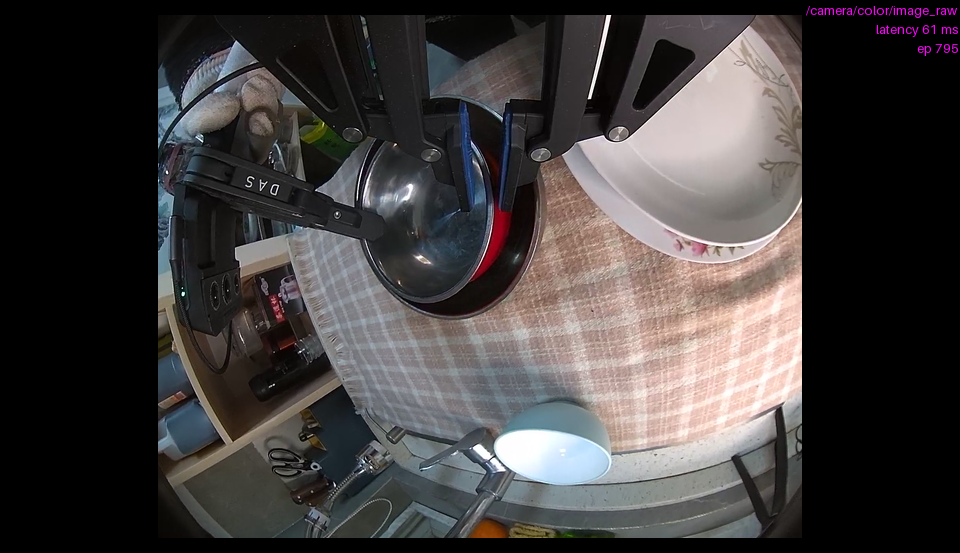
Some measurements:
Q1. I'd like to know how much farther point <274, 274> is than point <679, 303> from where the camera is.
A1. Roughly 10.2 inches farther from the camera.

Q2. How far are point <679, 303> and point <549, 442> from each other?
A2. Around 7.0 inches.

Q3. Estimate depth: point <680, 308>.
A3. Its depth is about 5.7 inches.

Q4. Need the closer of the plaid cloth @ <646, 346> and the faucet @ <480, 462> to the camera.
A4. The nearer one is the plaid cloth.

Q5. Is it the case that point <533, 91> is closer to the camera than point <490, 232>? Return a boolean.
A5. False

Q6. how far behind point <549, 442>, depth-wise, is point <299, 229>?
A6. Point <299, 229> is farther by 8.8 inches.

